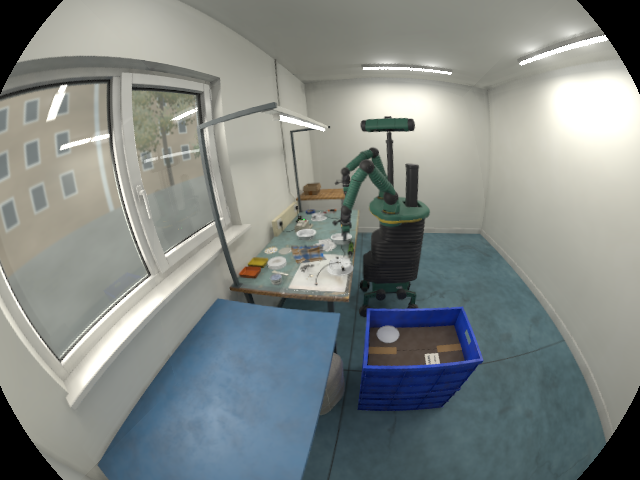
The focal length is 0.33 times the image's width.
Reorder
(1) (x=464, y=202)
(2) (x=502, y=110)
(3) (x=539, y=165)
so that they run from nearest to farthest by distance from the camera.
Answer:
(3) (x=539, y=165), (2) (x=502, y=110), (1) (x=464, y=202)

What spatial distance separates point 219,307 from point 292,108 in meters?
2.427

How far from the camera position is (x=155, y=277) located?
800mm

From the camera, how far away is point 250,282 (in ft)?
4.166

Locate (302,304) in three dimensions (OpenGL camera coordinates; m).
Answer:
(-0.183, -0.675, -2.143)

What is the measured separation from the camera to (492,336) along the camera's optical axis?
1.336 meters

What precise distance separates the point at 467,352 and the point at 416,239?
93.6 centimetres

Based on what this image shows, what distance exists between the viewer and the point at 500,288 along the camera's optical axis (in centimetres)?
184.4

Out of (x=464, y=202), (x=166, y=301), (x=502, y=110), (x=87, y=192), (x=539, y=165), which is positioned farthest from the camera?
(x=464, y=202)

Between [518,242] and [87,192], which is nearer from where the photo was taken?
[87,192]

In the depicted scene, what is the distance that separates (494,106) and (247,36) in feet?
11.486

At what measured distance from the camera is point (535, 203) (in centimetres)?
159.9

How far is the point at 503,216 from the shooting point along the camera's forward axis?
2375 millimetres

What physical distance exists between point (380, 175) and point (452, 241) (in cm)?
256.6

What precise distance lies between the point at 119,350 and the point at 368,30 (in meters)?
2.585

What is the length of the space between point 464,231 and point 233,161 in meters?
3.755

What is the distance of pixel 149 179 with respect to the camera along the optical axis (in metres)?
2.057

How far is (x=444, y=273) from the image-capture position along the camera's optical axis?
231.6cm

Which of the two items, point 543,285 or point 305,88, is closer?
point 543,285

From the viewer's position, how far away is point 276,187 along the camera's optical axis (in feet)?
6.621

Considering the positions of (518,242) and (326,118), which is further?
(326,118)

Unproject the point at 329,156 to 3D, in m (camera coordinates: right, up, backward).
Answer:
(0.152, 1.338, -3.216)

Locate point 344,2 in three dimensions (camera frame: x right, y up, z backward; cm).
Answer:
(16.5, 159.6, -76.4)
